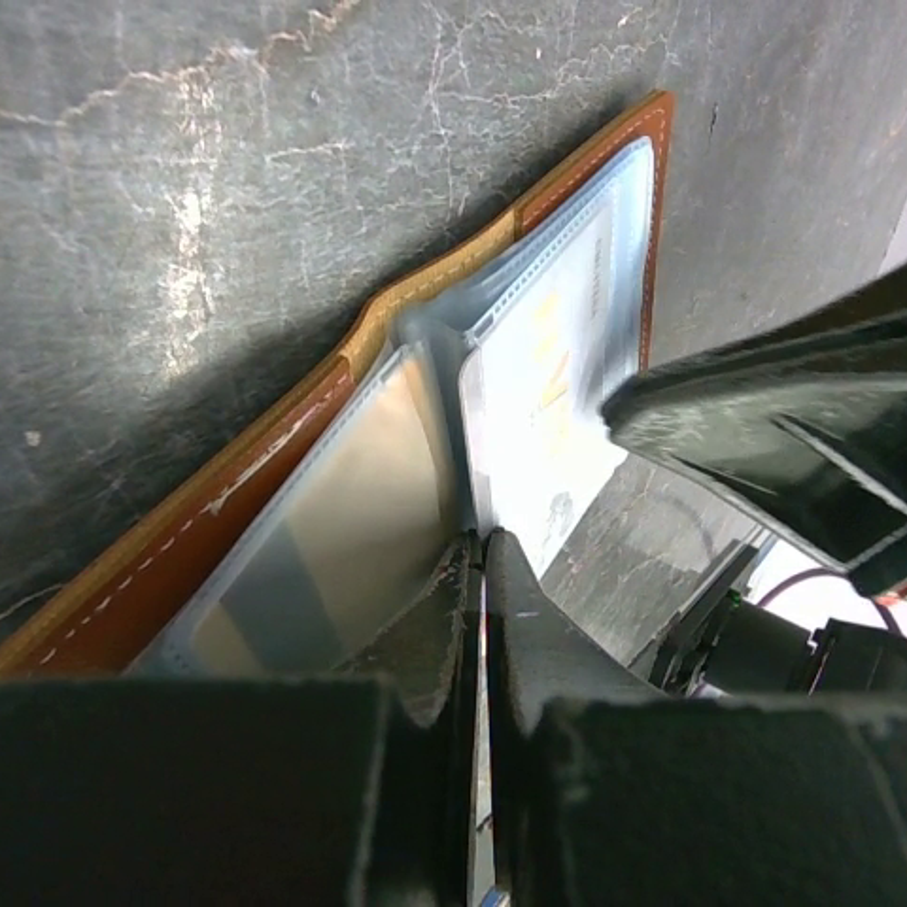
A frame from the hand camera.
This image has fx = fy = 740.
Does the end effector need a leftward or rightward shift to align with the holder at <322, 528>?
left
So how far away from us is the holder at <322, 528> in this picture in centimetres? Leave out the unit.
10.3
